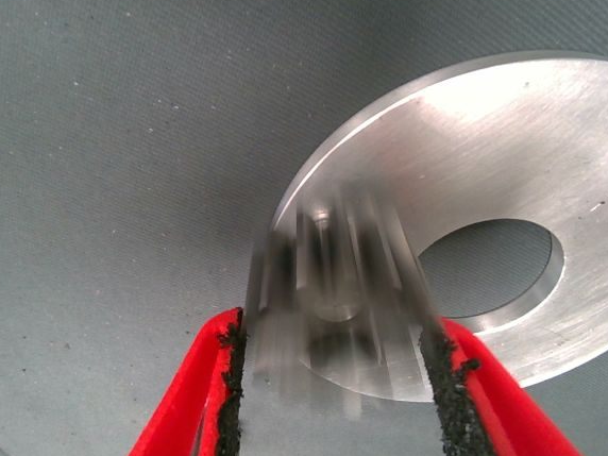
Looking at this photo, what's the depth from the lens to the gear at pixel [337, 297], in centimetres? 9.8 centimetres from the camera.
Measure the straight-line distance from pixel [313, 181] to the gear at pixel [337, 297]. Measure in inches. Looks like 1.2 inches.
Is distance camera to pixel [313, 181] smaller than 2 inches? No
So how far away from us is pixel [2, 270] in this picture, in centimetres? Somewhere near 12.6 centimetres.
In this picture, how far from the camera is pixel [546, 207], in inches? It's 4.4 inches away.
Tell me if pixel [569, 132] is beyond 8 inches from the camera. No
